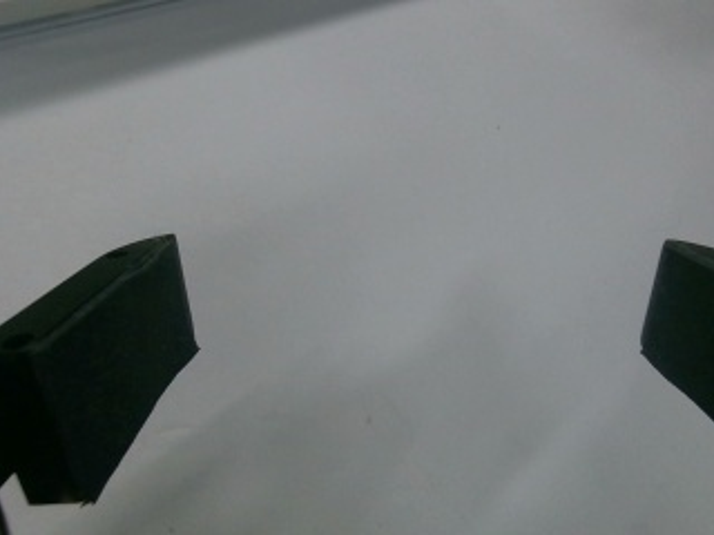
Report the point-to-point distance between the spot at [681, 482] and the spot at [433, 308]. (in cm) 8.4
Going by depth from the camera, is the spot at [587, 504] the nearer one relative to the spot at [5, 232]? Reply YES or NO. YES
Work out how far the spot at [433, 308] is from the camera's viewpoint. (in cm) 15.2
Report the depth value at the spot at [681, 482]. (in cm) 12.8
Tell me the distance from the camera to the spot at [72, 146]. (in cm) 17.3
